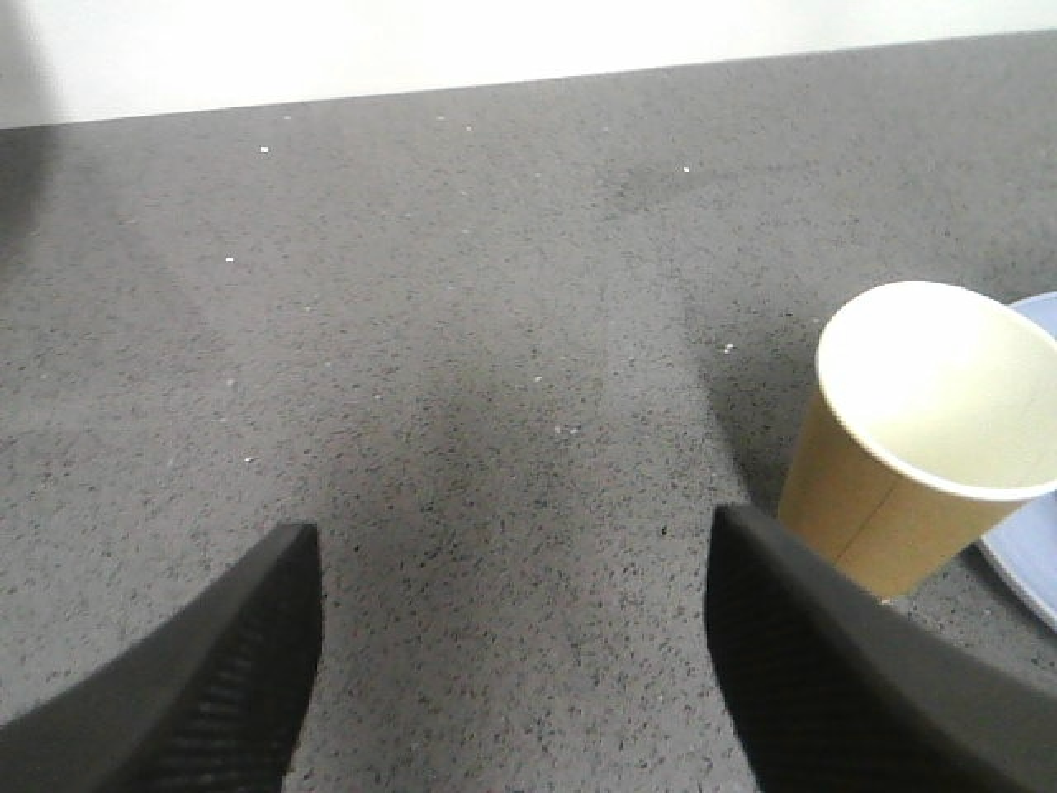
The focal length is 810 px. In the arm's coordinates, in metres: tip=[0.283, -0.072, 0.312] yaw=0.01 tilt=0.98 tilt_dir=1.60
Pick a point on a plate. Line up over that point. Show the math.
Plate: at (1018, 546)
Where the gripper would land: (508, 788)
Gap right in the picture ≈ 0.224 m
Gap up in the picture ≈ 0.096 m
Picture right, in the arm's axes = (cos(yaw), sin(yaw)) = (cos(0.01), sin(0.01)) = (1.000, 0.010)
Picture up, in the arm's axes = (-sin(yaw), cos(yaw)) = (-0.010, 1.000)
Move = gap right × picture right + gap up × picture up = 0.224 × (1.000, 0.010) + 0.096 × (-0.010, 1.000) = (0.223, 0.098) m
Target = tip + move = (0.283, -0.072) + (0.223, 0.098) = (0.506, 0.026) m
Distance to move = √(0.223² + 0.098²) = 0.244 m
Lined up before moving (within 0.02 m)? 0.244 ≥ 0.02, so no
